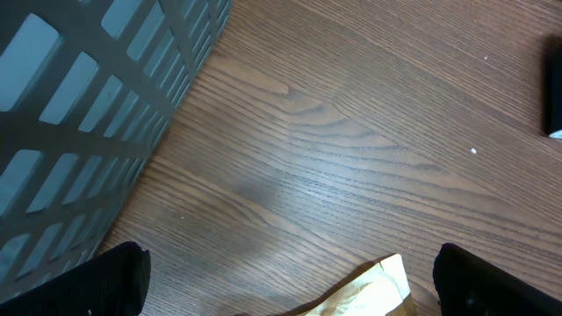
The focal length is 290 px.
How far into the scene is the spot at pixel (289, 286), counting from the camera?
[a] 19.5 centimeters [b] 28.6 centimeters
[b]
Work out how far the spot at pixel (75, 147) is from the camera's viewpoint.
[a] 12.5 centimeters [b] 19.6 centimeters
[a]
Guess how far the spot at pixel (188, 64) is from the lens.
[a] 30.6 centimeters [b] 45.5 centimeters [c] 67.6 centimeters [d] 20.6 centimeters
[d]
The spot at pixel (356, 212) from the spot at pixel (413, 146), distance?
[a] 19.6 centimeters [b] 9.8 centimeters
[b]
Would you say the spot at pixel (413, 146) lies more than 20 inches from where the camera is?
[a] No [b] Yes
[a]
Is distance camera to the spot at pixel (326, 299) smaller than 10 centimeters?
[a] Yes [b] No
[b]
